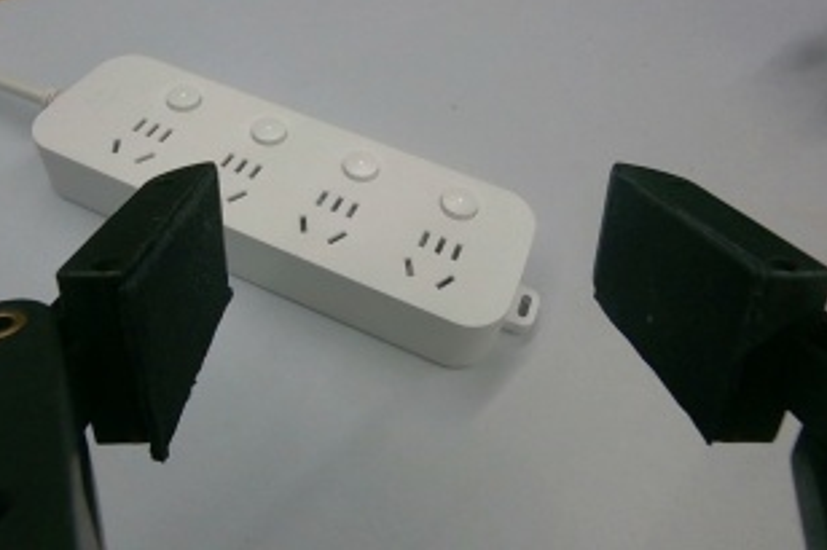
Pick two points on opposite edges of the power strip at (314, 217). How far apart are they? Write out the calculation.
Real span ≈ 21.8 cm
Opposite edges: (41, 115), (538, 301)
Apparent span = √((538 - 41)² + (301 - 115)²) = 531 px
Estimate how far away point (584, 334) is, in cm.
23.4
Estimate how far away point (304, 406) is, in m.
0.21
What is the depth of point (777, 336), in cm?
7.5
